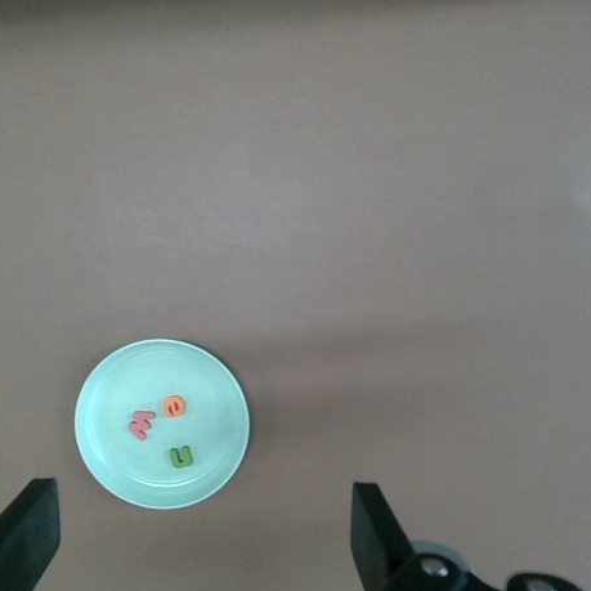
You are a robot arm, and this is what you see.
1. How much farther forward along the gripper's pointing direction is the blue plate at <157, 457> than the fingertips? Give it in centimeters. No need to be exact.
~41 cm.
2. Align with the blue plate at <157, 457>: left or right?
Left.
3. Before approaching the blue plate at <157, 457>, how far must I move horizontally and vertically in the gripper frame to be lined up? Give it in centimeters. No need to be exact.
9 cm left and 16 cm down.
